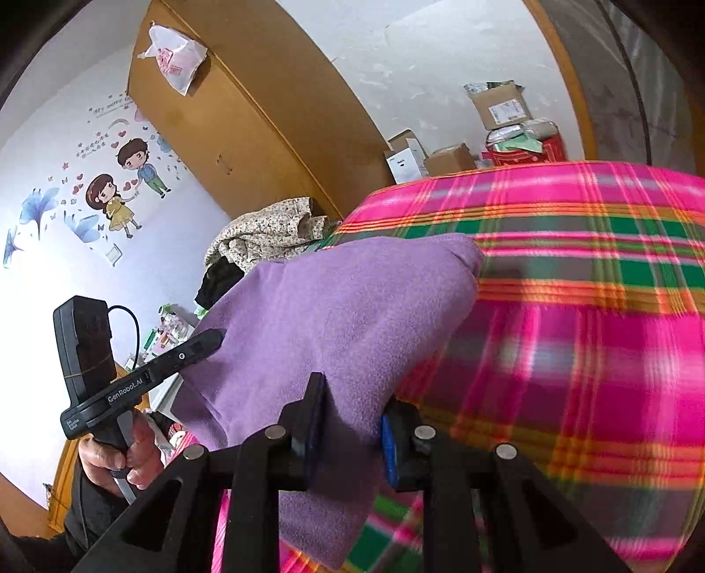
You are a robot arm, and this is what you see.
range to point column 553, row 180: 26.7cm
distance between the wooden wardrobe at column 265, row 110 and point column 252, row 101: 6.3cm
the wooden wardrobe at column 265, row 110 depth: 74.4cm
